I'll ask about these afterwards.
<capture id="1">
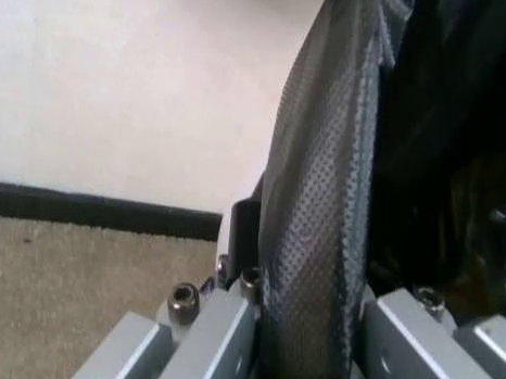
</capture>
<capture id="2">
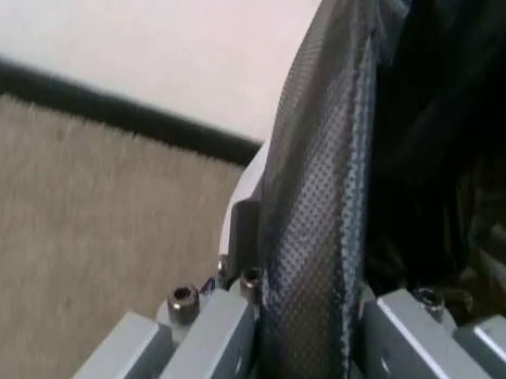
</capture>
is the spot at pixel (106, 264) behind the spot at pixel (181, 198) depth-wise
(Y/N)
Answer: N
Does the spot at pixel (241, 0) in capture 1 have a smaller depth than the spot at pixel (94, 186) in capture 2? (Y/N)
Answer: Y
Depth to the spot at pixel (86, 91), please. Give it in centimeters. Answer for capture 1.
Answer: 44.2cm
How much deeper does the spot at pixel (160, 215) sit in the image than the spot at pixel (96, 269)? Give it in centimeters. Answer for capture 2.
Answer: 7.9cm
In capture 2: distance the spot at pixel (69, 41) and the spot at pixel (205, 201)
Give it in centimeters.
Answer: 26.0cm
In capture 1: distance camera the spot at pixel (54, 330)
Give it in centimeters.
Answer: 46.7cm
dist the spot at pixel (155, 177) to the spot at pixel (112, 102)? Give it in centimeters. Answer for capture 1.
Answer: 12.4cm
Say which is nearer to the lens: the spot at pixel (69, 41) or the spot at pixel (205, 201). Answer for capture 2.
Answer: The spot at pixel (69, 41)
